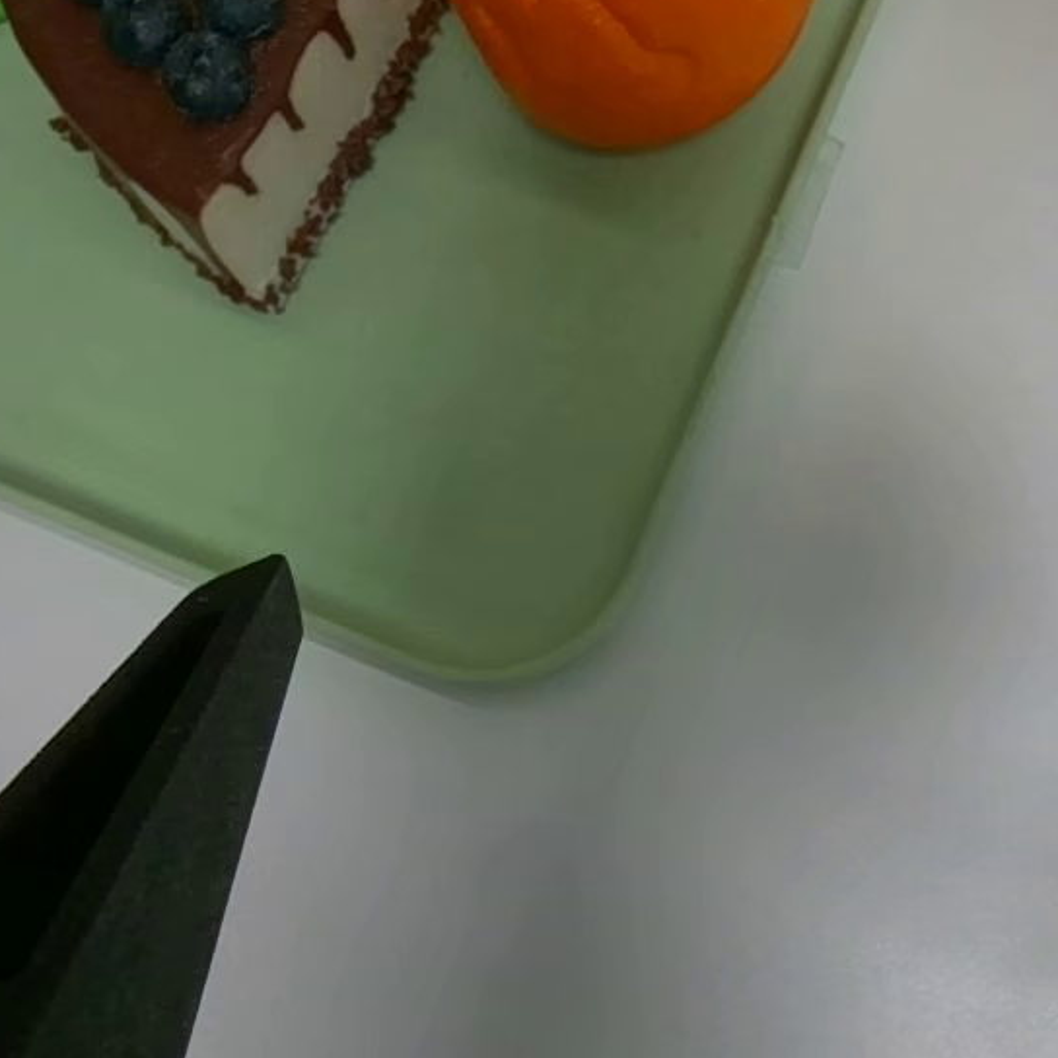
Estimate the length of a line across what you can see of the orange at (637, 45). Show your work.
Real size ≈ 5.9 cm
Endpoints: (477, 45), (792, 45)
Size in the image = 792 - 477 = 315 px
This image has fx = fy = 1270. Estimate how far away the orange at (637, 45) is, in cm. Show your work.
Depth = focal length * real size / size in the image = 1270 * 5.9 / 315 = 23.8 cm
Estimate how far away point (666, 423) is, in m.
0.27
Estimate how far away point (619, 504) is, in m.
0.27
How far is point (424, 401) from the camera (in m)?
0.27
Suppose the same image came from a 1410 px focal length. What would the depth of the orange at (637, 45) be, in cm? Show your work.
Depth = focal length * real size / size in the image = 1410 * 5.9 / 315 = 26.4 cm
